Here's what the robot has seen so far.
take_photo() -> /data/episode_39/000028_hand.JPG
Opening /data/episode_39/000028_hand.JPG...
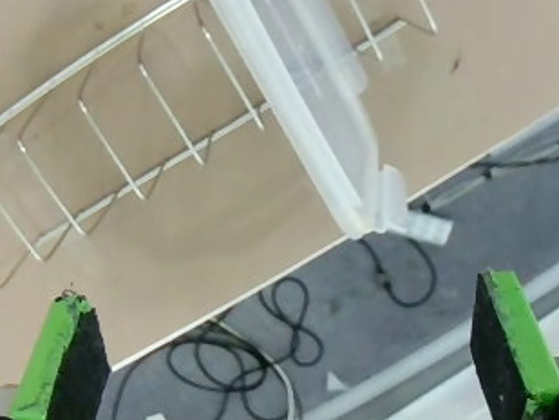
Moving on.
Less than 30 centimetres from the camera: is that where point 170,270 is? No.
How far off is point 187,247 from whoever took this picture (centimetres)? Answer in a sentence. Point 187,247 lies at roughly 45.9 centimetres from the camera.
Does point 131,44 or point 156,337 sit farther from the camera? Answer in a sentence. From the camera's viewpoint, the farther of point 131,44 and point 156,337 is point 156,337.
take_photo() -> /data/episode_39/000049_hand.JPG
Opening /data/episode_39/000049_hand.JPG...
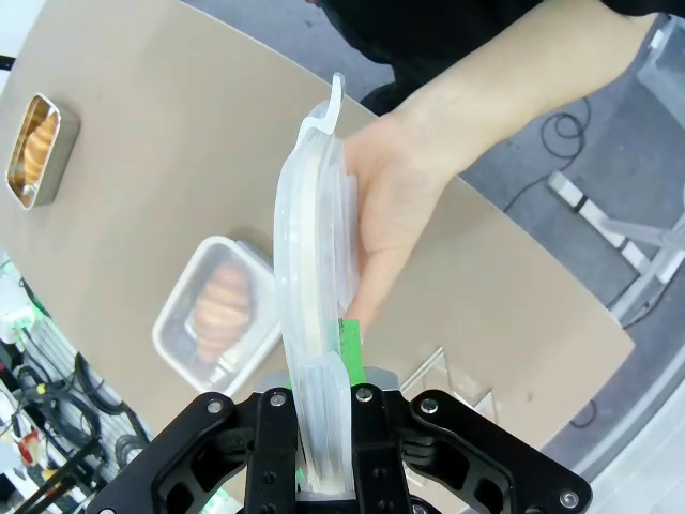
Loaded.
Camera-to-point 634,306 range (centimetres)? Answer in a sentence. Measured from the camera, point 634,306 is 111.2 centimetres away.
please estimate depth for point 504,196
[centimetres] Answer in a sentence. From where the picture was taken, point 504,196 is about 121.5 centimetres away.
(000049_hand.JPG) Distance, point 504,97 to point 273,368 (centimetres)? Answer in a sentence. distance from point 504,97 to point 273,368 is roughly 40.5 centimetres
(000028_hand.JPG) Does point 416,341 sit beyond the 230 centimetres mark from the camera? No.
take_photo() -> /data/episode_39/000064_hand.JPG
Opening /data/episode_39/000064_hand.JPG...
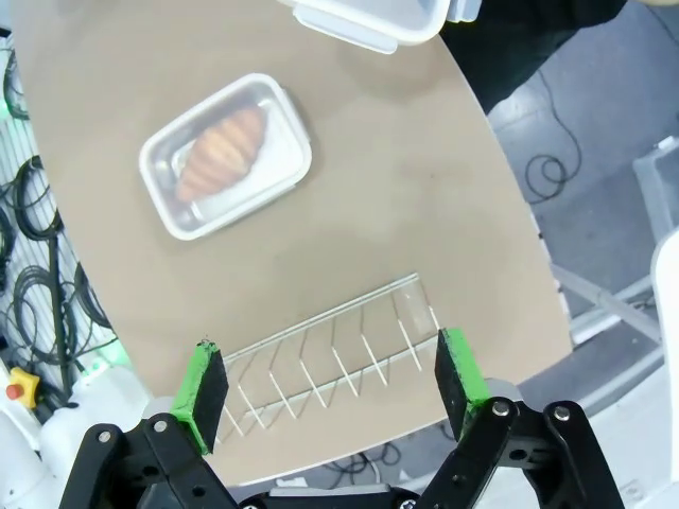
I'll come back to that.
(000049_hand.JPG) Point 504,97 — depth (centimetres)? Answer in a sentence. Relative to the camera, point 504,97 sits at a depth of 21.9 centimetres.
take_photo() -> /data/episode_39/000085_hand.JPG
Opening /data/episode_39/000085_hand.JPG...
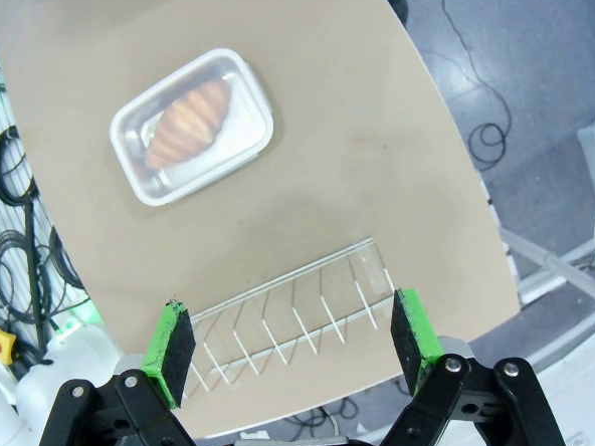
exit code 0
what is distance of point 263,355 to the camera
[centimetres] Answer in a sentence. By my estimate, point 263,355 is 49.1 centimetres from the camera.
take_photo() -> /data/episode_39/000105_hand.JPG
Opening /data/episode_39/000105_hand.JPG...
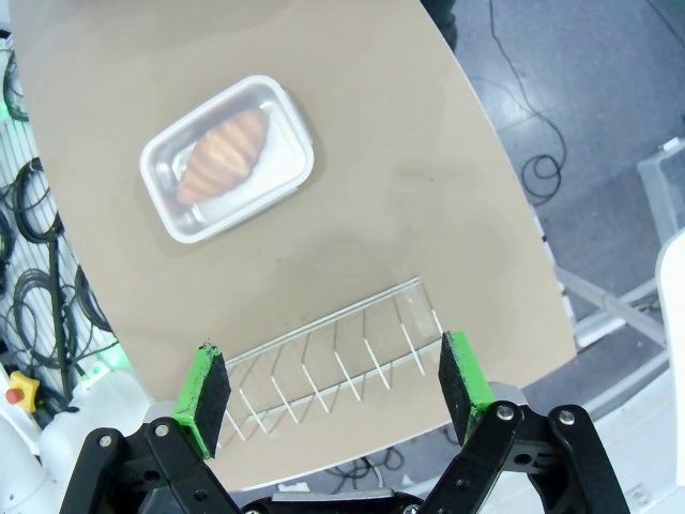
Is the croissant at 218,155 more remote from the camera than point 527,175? No.
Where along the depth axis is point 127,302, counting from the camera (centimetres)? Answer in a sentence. The picture puts point 127,302 at a depth of 51.2 centimetres.
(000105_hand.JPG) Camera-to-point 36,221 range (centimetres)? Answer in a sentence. The depth of point 36,221 is 72.9 centimetres.
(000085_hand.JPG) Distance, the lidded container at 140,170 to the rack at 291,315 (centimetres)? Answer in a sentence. From the lidded container at 140,170 to the rack at 291,315 it is 29.8 centimetres.
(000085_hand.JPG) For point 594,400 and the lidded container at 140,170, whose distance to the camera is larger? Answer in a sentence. Between the lidded container at 140,170 and point 594,400, the one that lies farther from the camera is point 594,400.
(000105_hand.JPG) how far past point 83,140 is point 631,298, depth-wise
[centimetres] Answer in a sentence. Subtracting the depth of point 83,140 from that of point 631,298 gives 72.2 centimetres.
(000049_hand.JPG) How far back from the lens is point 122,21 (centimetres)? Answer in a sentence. The picture puts point 122,21 at a depth of 54.6 centimetres.
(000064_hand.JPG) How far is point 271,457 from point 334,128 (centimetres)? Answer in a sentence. distance from point 271,457 to point 334,128 is roughly 46.3 centimetres
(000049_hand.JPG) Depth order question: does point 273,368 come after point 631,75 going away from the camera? No.
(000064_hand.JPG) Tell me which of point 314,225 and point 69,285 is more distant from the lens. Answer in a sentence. Measured from the camera, the farther of point 314,225 and point 69,285 is point 69,285.
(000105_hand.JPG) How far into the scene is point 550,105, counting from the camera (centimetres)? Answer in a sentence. The camera sees point 550,105 at a depth of 121.5 centimetres.
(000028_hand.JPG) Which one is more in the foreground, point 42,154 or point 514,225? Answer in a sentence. Between point 42,154 and point 514,225, the lens is nearest to point 42,154.
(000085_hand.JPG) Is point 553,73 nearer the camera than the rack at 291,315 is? No.
